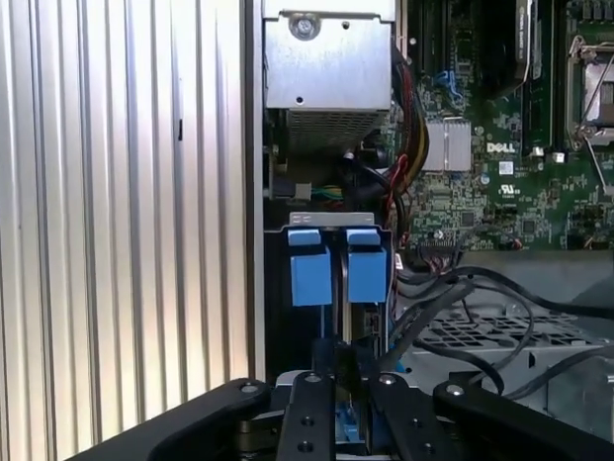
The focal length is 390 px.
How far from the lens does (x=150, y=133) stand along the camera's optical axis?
34.3 centimetres

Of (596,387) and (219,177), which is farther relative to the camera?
(219,177)

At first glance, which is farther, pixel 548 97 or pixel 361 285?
pixel 548 97

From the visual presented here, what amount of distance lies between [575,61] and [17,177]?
1.646 ft

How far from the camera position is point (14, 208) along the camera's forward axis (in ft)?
1.091

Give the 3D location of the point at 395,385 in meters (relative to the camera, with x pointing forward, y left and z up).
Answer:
(0.109, -0.025, -0.043)

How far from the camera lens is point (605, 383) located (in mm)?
219

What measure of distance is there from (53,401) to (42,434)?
3.1cm

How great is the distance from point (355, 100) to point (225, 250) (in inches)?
7.95

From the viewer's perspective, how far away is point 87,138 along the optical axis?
0.337 meters

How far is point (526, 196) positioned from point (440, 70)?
0.136 m

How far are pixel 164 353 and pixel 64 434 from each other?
11.1 cm

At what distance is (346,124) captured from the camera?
0.220m

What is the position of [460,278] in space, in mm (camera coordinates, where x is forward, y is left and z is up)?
(348, -137, -43)

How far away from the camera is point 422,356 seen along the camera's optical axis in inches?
10.46

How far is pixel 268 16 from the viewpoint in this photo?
0.186 metres

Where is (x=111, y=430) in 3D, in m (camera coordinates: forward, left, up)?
(0.341, 0.173, -0.177)

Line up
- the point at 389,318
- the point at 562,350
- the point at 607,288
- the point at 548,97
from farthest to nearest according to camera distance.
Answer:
the point at 548,97 > the point at 607,288 > the point at 562,350 > the point at 389,318

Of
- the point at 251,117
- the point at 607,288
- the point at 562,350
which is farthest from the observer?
the point at 607,288

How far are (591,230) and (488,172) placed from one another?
114 mm

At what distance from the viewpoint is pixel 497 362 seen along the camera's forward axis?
270 millimetres

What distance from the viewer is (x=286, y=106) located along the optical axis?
0.619 feet

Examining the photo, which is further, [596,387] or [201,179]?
[201,179]
